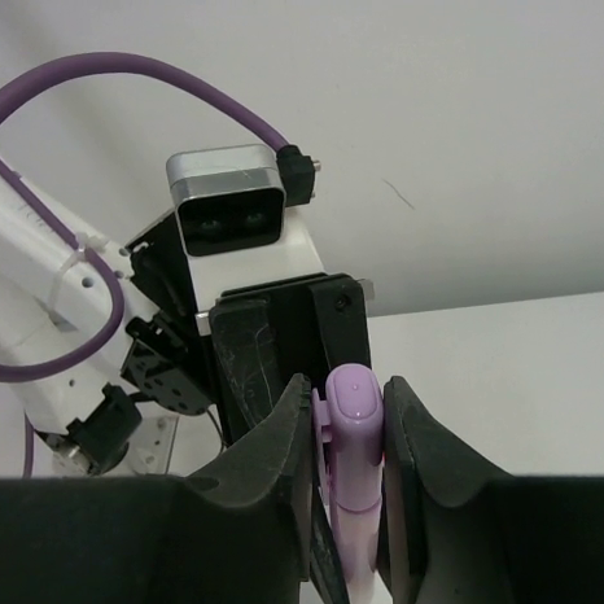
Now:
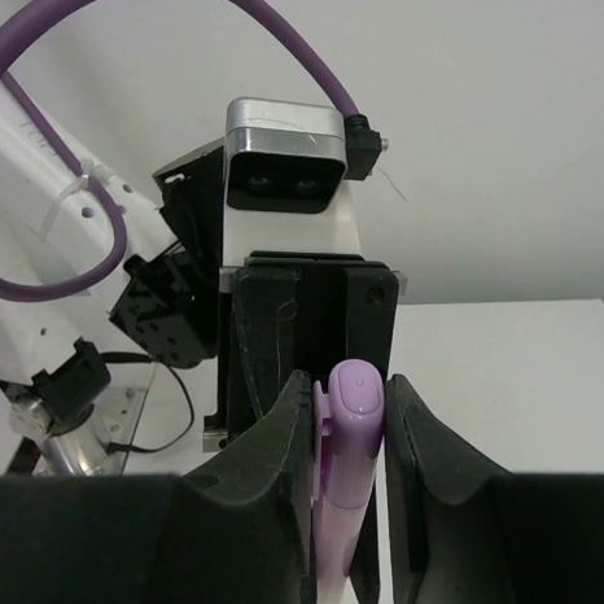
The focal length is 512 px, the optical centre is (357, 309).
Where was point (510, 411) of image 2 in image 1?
[530, 416]
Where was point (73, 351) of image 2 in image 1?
[102, 397]
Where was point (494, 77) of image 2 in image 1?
[491, 81]
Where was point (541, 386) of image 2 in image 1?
[560, 388]
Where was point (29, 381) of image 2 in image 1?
[64, 431]
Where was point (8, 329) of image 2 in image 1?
[43, 386]
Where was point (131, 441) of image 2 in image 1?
[166, 470]
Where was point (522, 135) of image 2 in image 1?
[525, 135]
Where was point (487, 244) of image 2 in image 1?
[498, 244]
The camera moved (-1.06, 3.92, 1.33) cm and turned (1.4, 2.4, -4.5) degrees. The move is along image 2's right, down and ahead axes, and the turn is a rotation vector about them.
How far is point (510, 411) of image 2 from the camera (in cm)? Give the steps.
Same point in image 1: (530, 416)
Lens distortion: small
Without the rotation = (530, 416) rotated by (-1.4, -2.4, 4.5) degrees = (498, 440)
Shift in y = 440 − 411 = 29 px
Pixels from centre = 440 − 309 = 131 px
Depth = (focal length × move down − pixels from centre × move ahead) / shift = (512 × 3.92 − 131 × 1.33) / 29 = (2007.04 − 174.23) / 29 = 1832.81 / 29 = 63.2 cm
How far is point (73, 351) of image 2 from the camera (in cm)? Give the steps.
Same point in image 1: (102, 397)
Lens distortion: small
Without the rotation = (102, 397) rotated by (-1.4, -2.4, 4.5) degrees = (67, 390)
Shift in y = 390 − 351 = 39 px
Pixels from centre = 390 − 309 = 81 px
Depth = (focal length × move down − pixels from centre × move ahead) / shift = (512 × 3.92 − 81 × 1.33) / 39 = (2007.04 − 107.73) / 39 = 1899.31 / 39 = 48.7 cm
